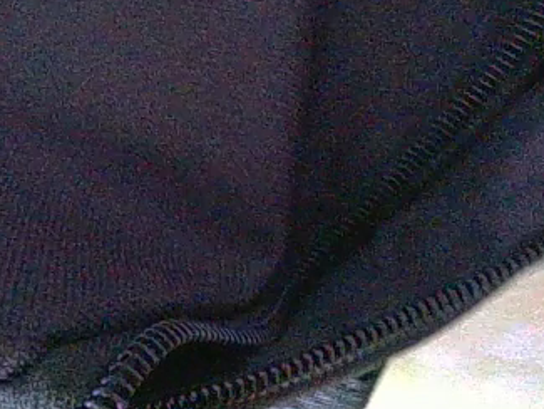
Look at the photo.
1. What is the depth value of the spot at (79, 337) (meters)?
0.096 meters
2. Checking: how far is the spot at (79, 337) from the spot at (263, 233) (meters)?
0.052 meters
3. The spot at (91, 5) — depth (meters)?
0.136 meters
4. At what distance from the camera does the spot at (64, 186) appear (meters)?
0.118 meters
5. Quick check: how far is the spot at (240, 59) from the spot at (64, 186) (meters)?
0.051 meters
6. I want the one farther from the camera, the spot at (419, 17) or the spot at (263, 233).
the spot at (419, 17)
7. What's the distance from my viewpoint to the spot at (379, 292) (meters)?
0.136 meters
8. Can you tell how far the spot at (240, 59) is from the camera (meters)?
0.145 meters
